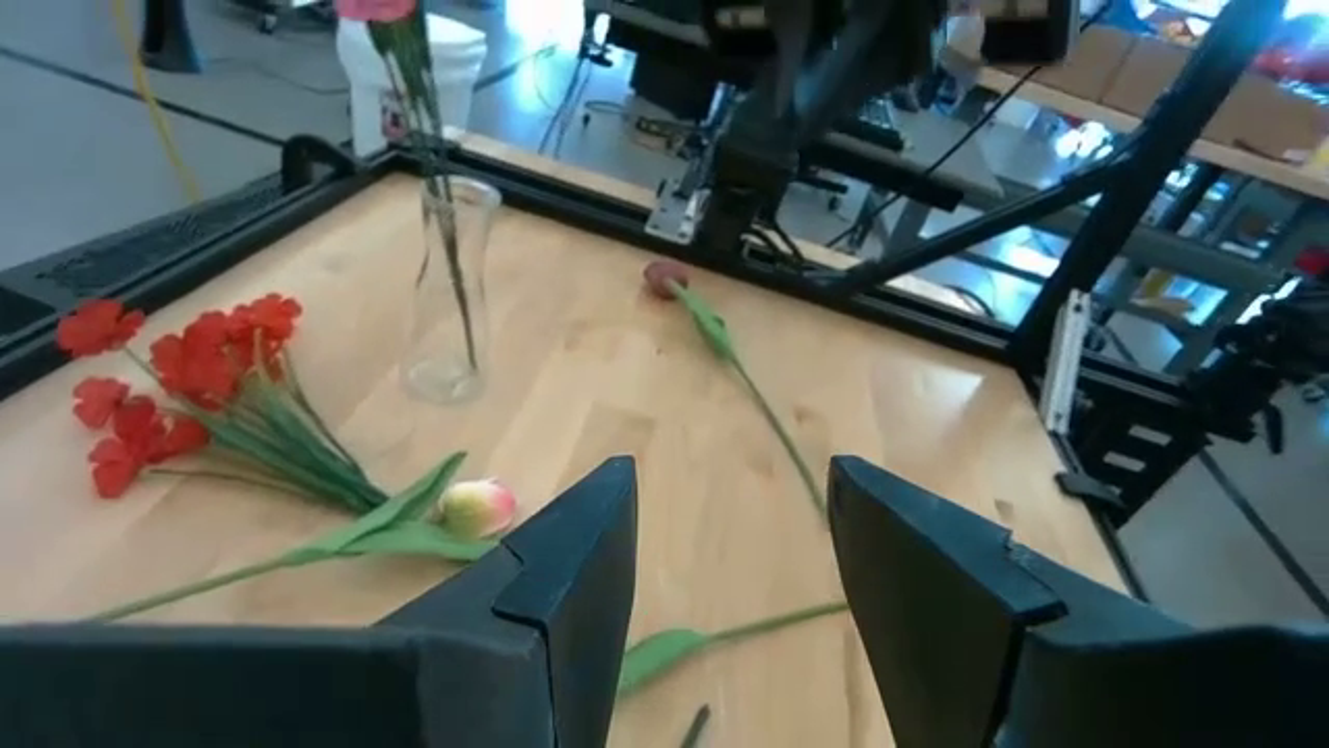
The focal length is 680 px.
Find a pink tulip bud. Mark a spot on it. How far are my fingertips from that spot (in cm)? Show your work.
Where the fingertips would meet: pixel (732, 498), depth ≈ 11.0 cm
Pink tulip bud: pixel (478, 501), depth ≈ 36.3 cm
Ahead = object depth - fingertip depth = 36.3 - 11.0 = 25.3 cm
Right of the fingertips ≈ -11.4 cm
Down from the fingertips ≈ 4.6 cm
Straight-line distance = √(ahead² + right² + down²) = √(25.3² + (-11.4)² + 4.6²) = 28.1 cm
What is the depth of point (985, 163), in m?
1.291
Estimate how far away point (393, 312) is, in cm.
52.9
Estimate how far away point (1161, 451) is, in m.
0.781
